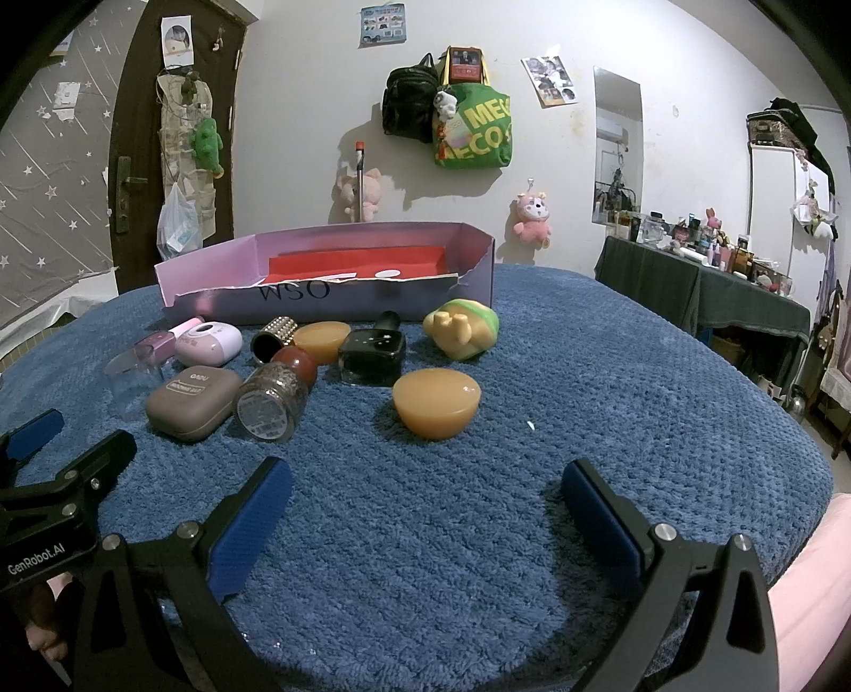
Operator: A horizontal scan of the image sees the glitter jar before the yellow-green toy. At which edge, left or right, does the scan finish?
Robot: right
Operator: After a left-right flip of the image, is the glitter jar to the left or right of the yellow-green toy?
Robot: right
